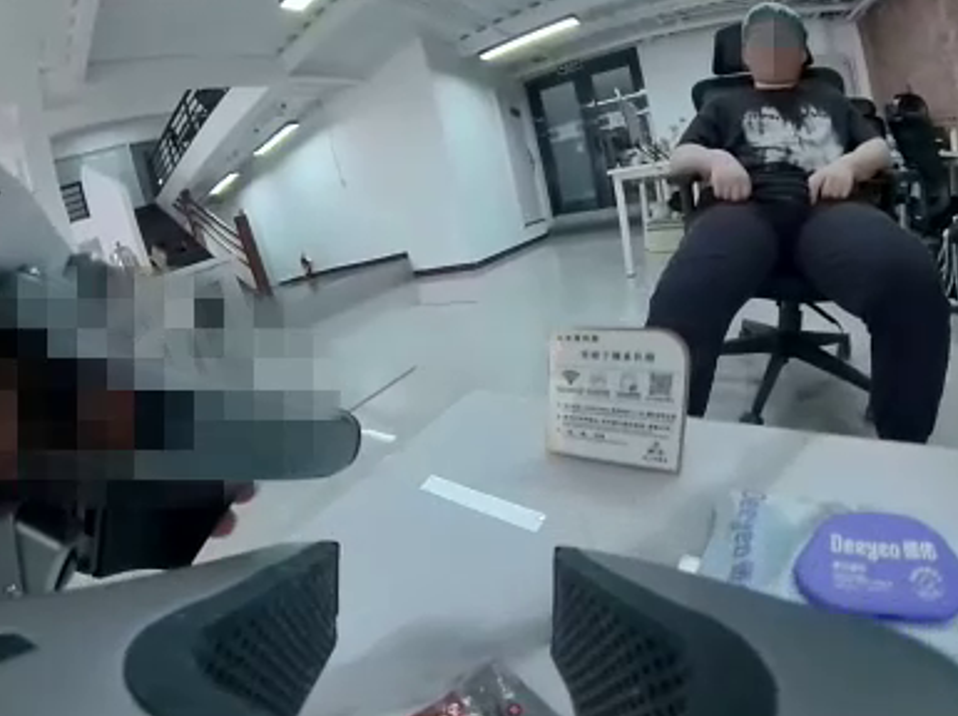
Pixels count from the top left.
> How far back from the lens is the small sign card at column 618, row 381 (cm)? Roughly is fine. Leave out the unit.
29
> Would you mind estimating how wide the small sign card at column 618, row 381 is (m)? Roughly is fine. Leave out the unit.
0.11
